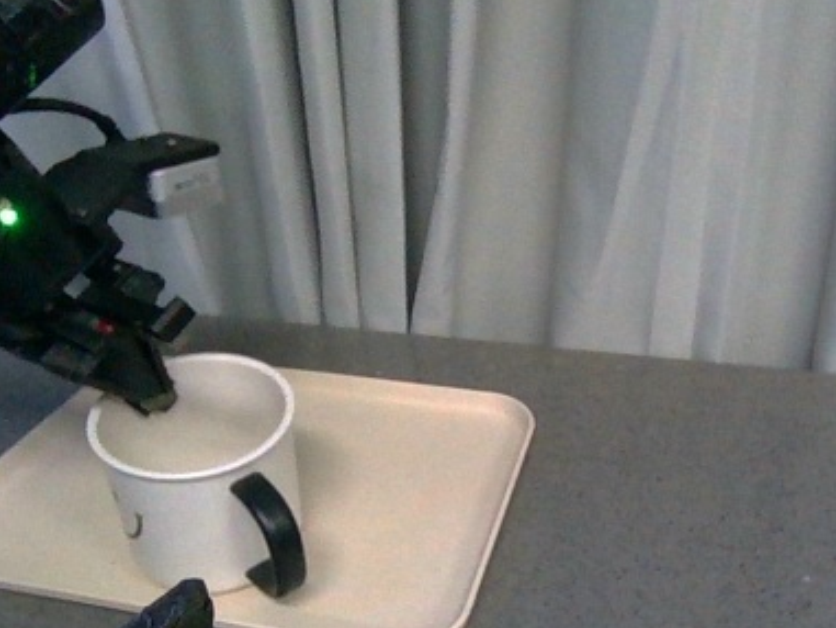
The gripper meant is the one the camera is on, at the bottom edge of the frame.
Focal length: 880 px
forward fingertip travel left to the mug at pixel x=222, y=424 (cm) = 32
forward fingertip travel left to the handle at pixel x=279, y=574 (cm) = 24
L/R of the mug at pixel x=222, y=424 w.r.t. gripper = left
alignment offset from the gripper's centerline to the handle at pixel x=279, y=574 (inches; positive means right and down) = [-4, 8]
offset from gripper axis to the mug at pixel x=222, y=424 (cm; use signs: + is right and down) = [-16, 17]
